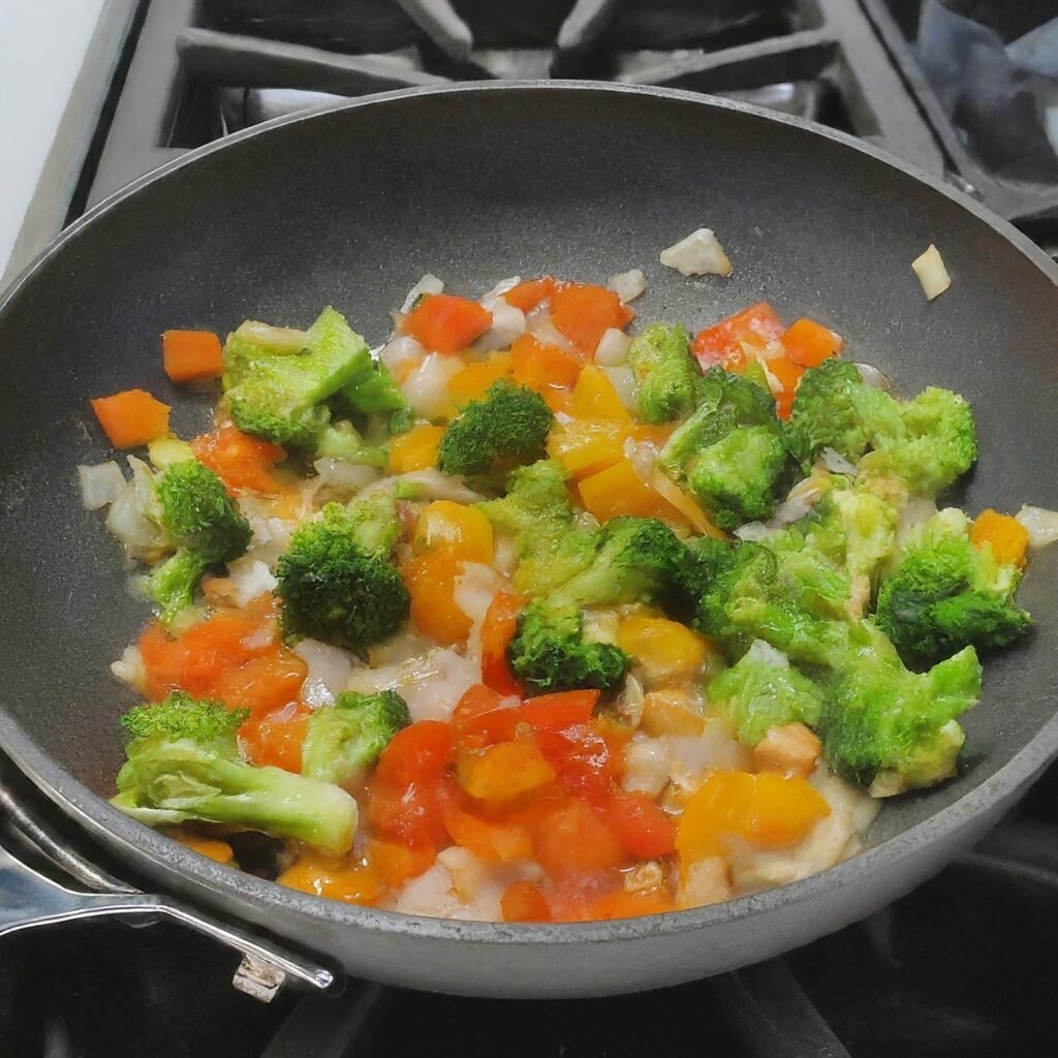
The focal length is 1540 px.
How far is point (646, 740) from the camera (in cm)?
38.2
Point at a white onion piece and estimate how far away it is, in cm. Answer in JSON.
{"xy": [697, 255], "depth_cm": 49.0}
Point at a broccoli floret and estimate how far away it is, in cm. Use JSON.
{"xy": [222, 778], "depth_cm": 36.1}
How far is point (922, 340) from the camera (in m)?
0.456
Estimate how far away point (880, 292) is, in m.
0.465
